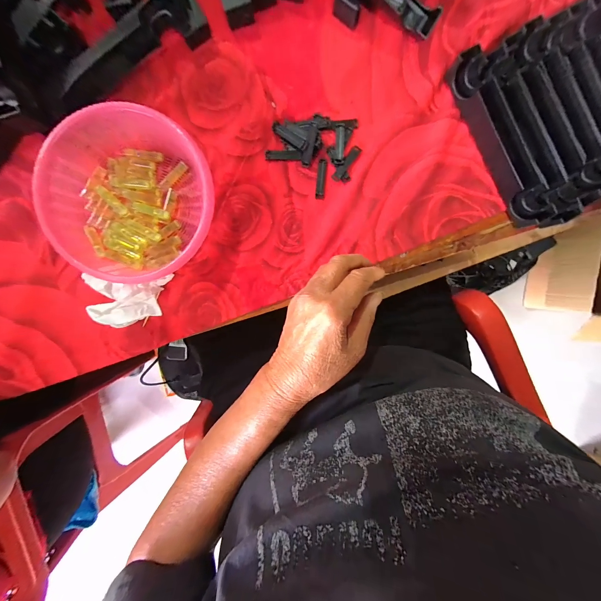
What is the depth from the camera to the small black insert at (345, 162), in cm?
29.7
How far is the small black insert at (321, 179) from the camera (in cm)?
30.1
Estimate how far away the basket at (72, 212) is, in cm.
27.5
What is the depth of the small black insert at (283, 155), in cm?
29.9
